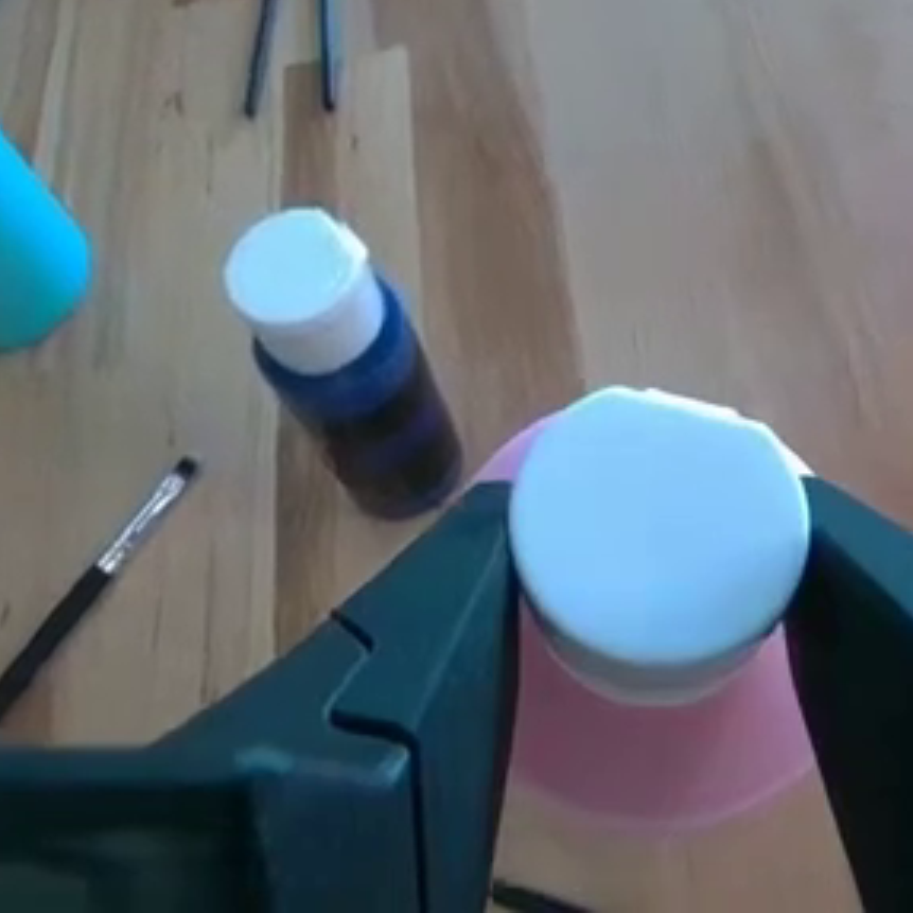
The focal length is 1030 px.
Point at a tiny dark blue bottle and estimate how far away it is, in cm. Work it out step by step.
Pixel: (341, 361)
Opposite edges: (281, 397), (412, 331)
Span in pixels = sqrt((412 - 281)^2 + (397 - 331)^2) = 147 px
Actual span ≈ 3.1 cm
Distance = focal length * actual span / span in pixels = 1030 * 3.1 / 147 = 21.7 cm
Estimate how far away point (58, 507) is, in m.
0.287
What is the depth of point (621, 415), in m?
0.097
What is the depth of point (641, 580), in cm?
8.8
